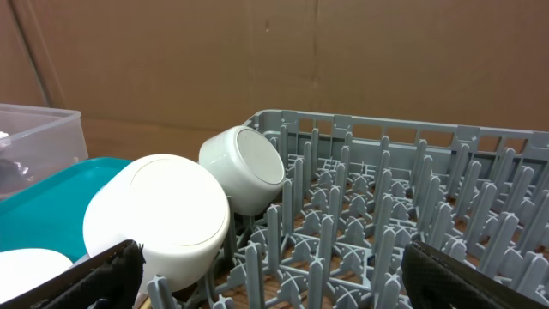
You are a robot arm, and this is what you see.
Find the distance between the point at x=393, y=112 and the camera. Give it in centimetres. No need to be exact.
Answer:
approximately 56 centimetres
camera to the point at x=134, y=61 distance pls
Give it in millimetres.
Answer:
approximately 719 millimetres
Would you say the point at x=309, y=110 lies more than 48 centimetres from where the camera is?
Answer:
yes
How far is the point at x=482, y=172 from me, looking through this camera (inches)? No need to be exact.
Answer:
approximately 17 inches
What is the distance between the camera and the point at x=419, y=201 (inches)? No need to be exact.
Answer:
approximately 15 inches
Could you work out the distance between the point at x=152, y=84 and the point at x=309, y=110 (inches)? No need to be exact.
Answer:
approximately 17 inches
